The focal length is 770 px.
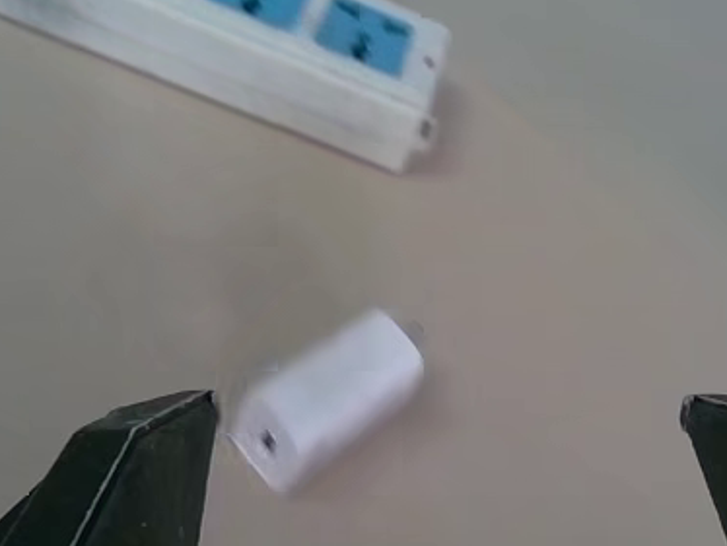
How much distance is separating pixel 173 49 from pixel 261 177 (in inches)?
2.14

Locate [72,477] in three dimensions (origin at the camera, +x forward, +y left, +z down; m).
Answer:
(0.069, 0.026, 0.018)

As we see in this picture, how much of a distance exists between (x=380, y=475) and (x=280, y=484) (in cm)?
3.6

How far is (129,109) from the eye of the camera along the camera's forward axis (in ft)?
0.943

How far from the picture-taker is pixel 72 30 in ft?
0.944

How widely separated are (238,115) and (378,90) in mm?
58

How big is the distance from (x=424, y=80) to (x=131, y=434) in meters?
0.244

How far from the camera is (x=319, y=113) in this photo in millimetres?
299

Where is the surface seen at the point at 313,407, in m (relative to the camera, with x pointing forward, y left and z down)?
(0.207, 0.013, 0.037)

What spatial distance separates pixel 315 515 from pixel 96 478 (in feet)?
0.540

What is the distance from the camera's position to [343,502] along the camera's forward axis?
0.750 ft

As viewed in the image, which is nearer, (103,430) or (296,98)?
(103,430)

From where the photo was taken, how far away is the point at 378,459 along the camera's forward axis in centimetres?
24.1

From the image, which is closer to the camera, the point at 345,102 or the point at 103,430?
the point at 103,430

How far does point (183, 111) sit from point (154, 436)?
236mm

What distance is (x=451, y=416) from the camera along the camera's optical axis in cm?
25.6

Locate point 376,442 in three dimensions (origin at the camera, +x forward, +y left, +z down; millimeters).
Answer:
(244, -4, 54)

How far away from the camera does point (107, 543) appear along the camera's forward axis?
64 mm

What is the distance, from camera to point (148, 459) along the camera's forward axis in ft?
0.249

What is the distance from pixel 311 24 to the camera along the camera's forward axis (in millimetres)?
291
